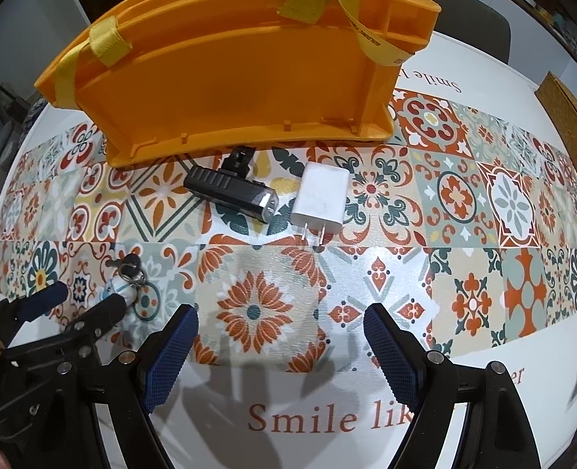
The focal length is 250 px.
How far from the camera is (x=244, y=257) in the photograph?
18.2 cm

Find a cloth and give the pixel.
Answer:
(515, 294)

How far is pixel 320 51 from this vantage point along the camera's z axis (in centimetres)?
12.4

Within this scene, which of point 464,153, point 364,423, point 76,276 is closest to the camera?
point 364,423

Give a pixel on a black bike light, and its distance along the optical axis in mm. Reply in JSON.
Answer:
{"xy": [229, 192], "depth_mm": 168}

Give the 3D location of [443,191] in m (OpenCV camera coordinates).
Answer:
(0.146, -0.041, 0.196)

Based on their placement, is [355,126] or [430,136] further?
[430,136]

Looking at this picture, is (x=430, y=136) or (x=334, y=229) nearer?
(x=334, y=229)

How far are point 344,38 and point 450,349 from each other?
0.770 ft

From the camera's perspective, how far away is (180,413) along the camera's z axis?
0.142 meters

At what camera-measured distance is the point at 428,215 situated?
18.8cm

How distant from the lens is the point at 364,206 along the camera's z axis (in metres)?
0.193

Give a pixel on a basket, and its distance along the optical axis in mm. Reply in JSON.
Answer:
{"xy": [237, 71], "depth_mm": 139}

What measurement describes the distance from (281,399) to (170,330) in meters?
0.109

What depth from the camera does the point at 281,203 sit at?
19.5 centimetres

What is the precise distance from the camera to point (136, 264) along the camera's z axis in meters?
0.179

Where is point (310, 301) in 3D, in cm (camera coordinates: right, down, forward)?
(1.6, 4.7, 17.0)

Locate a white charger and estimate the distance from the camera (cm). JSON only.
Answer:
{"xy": [320, 200], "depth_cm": 17.0}

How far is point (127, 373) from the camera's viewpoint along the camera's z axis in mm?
60

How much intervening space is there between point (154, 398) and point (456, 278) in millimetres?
218

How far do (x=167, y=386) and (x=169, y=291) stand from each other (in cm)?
11.4
